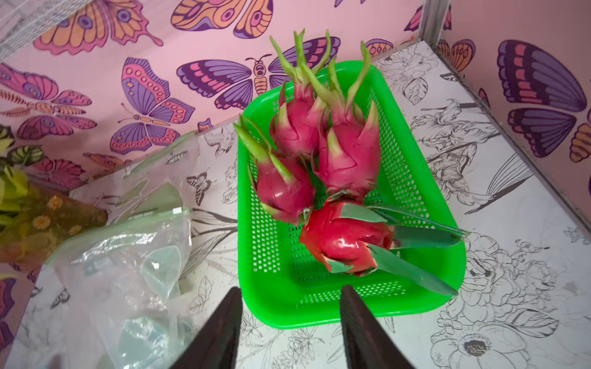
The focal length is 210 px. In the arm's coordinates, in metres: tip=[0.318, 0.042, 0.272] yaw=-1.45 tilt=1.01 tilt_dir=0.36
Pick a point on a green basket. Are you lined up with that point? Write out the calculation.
Green basket: pixel (320, 309)
Going straight down, the gripper lands at: (352, 303)
Offset right in the picture ≈ -0.028 m
Offset up in the picture ≈ -0.007 m
Picture right, in the arm's axes = (cos(yaw), sin(yaw)) = (cos(-1.45), sin(-1.45)) = (0.121, -0.993)
Picture up, in the arm's axes = (-sin(yaw), cos(yaw)) = (0.993, 0.121)
Move = offset right × picture right + offset up × picture up = -0.028 × (0.121, -0.993) + (-0.007) × (0.993, 0.121) = (-0.010, 0.027) m
Goal = tip + move = (0.318, 0.042) + (-0.010, 0.027) = (0.308, 0.069) m
Distance to move = √((-0.010)² + 0.027²) = 0.029 m
Lined up (within 0.02 m)? 0.029 ≥ 0.02, so no
